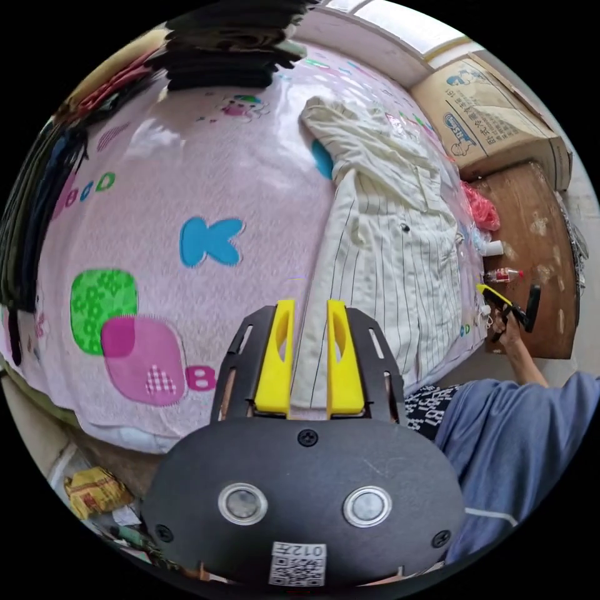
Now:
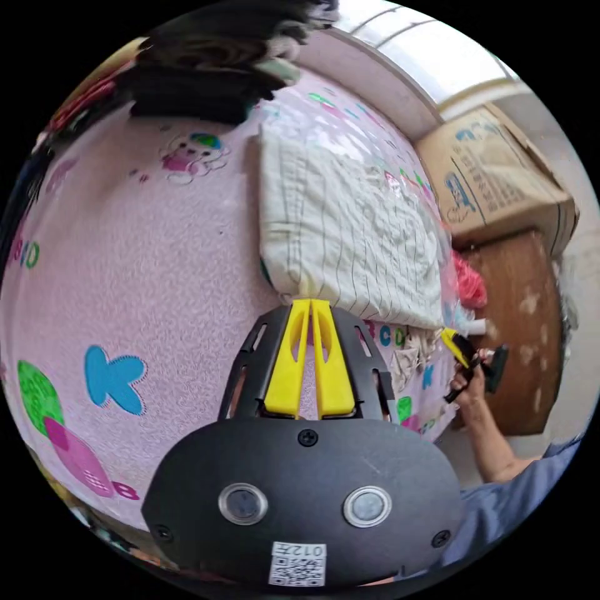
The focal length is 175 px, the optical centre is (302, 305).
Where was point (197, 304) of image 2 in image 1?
[279, 183]
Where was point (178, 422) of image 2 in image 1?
[270, 266]
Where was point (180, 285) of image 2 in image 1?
[266, 173]
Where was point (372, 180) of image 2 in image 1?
[376, 118]
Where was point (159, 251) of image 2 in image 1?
[245, 156]
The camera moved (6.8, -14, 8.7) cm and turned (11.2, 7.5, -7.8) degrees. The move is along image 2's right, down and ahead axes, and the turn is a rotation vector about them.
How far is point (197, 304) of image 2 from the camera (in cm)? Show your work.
In image 1: (279, 183)
Lens distortion: too large to triangulate
Depth ≈ 16.6 cm
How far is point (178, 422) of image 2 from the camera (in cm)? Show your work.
In image 1: (270, 266)
Lens distortion: too large to triangulate
Depth ≈ 13.5 cm
